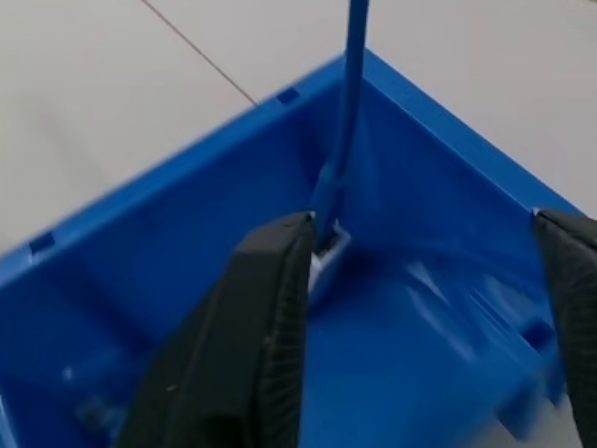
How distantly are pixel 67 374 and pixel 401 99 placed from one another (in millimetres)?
146

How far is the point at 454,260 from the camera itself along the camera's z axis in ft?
0.710

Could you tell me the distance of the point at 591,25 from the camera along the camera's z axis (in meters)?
0.327

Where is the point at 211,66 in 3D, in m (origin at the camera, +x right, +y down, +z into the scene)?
(-0.052, -0.096, 0.364)

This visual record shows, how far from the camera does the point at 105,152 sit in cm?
33.7

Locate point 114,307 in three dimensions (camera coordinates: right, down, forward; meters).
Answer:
(-0.061, 0.028, 0.213)

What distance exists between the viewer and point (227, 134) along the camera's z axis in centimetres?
19.6

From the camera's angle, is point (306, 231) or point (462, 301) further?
point (462, 301)

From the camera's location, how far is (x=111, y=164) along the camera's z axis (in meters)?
0.330

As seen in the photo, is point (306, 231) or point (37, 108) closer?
point (306, 231)

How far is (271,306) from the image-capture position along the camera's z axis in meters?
0.070

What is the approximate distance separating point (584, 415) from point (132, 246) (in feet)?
0.502

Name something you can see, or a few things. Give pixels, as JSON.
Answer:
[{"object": "cable", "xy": [359, 9]}]

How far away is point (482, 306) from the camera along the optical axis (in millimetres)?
215

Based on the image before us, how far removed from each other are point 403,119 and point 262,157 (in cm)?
4.9

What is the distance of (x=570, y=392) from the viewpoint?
0.279ft

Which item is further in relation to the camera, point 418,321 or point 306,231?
point 418,321

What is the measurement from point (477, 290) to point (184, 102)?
21.0cm
